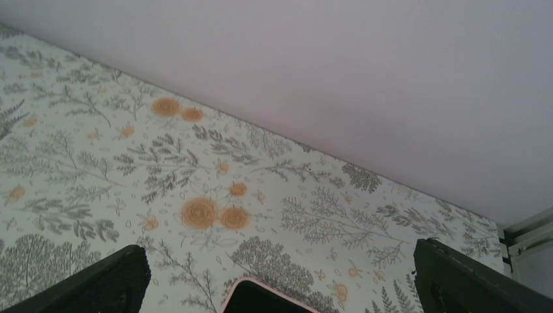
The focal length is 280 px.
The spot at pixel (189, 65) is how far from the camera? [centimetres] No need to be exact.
39 centimetres
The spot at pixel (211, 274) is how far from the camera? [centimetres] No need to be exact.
28 centimetres
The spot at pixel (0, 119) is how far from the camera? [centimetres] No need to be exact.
35 centimetres
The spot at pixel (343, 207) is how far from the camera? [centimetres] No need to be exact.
36 centimetres
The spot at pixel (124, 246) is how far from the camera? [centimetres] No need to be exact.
28 centimetres
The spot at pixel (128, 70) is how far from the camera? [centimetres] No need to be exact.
44 centimetres
